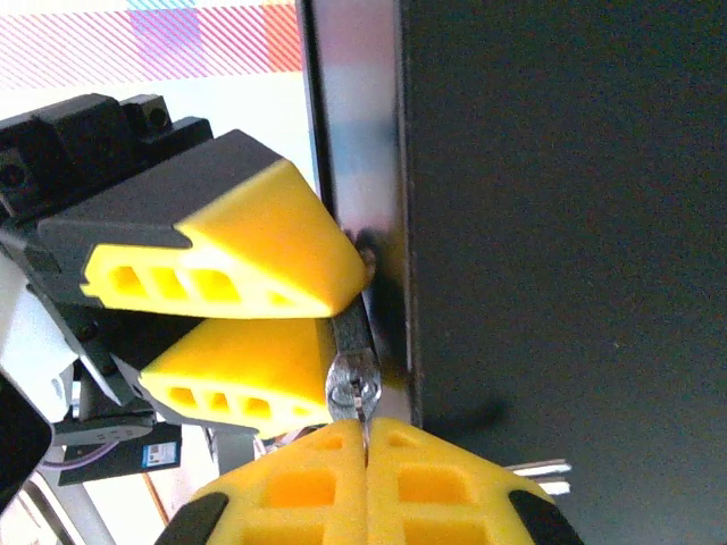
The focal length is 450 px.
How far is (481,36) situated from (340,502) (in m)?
0.077

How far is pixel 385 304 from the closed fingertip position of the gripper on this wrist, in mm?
32

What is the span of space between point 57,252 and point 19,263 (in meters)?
0.027

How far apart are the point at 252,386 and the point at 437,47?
0.091m

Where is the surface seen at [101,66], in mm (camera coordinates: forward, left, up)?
(608, 353, 286)

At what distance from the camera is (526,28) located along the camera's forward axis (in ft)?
0.250

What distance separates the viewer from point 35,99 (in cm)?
60.4

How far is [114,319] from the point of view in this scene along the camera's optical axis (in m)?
0.139

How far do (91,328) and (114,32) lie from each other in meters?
0.623

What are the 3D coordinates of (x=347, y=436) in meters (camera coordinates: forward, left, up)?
(0.082, 0.002, -0.030)

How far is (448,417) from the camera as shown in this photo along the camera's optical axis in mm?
104

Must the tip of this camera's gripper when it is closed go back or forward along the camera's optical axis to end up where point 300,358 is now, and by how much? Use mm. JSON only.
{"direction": "forward", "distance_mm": 30}

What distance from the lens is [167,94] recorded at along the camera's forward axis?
25.34 inches

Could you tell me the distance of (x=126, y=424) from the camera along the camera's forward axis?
0.397 metres

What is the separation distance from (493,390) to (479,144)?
56 mm

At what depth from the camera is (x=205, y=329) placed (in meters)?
0.136

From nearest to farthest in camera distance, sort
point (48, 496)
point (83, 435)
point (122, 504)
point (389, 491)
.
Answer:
point (389, 491) < point (83, 435) < point (48, 496) < point (122, 504)

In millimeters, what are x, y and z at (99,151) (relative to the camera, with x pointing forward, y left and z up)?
(128, 75, 35)

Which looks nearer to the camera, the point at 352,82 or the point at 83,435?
the point at 352,82

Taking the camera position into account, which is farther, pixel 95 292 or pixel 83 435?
pixel 83 435

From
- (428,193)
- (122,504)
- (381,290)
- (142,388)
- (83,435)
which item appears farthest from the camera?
(122,504)

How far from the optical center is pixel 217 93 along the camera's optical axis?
660mm

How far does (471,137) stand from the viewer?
3.22 inches

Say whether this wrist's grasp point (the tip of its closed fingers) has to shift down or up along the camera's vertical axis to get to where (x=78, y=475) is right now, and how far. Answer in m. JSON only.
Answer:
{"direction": "down", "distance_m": 0.373}

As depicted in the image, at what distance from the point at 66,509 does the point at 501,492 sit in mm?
4125

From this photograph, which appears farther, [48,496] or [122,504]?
[122,504]

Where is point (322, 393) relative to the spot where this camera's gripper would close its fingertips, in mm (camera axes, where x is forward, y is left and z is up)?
(24, 11, 4)
